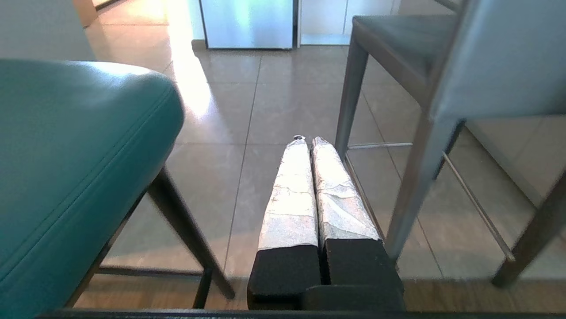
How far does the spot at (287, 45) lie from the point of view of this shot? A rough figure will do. 79in
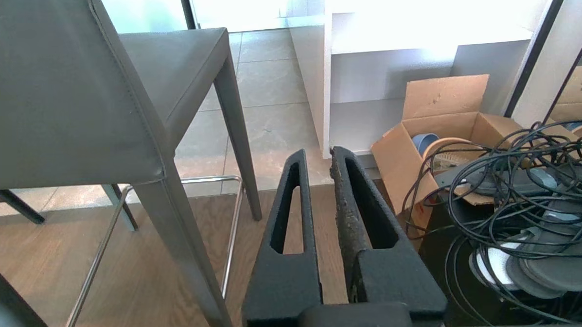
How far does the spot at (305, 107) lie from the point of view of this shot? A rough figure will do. 58in
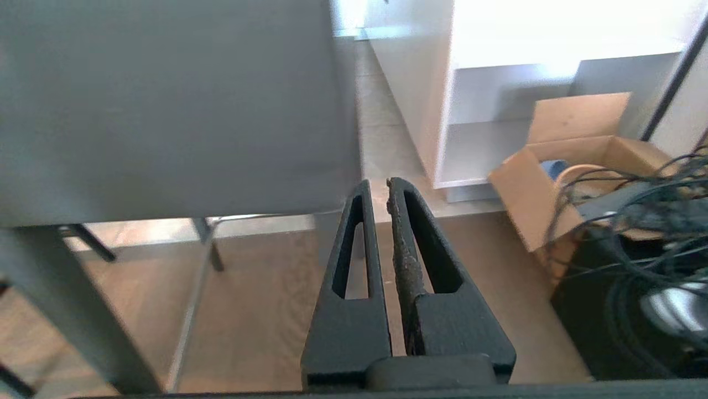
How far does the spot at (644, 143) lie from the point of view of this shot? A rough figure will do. 36in
